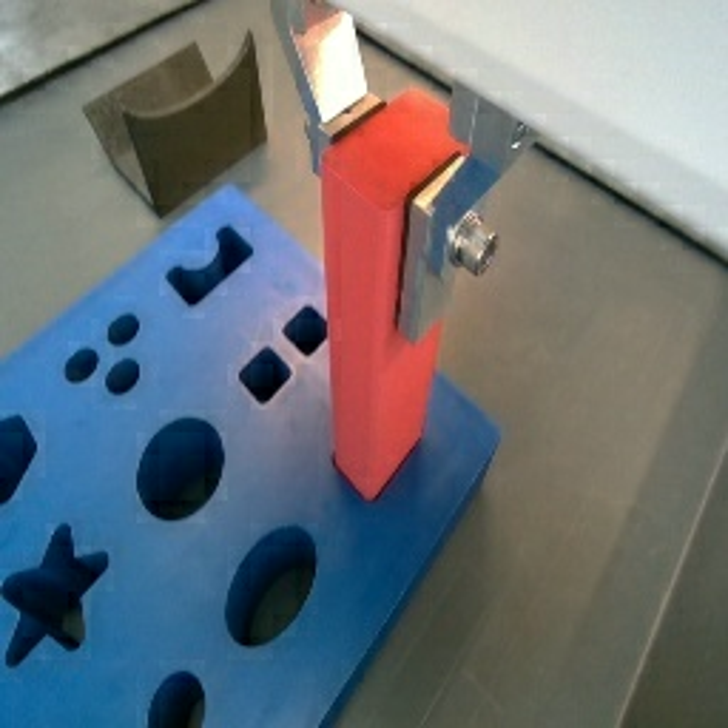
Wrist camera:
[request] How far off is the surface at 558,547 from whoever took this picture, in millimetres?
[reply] 257 millimetres.
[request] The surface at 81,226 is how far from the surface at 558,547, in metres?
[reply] 0.410 metres.
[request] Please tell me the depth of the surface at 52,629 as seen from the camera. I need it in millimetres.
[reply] 211 millimetres.
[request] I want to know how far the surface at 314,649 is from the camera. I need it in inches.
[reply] 7.4 inches.
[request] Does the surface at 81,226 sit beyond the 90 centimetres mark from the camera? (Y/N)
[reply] N.
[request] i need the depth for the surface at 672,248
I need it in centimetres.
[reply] 36.3 centimetres.
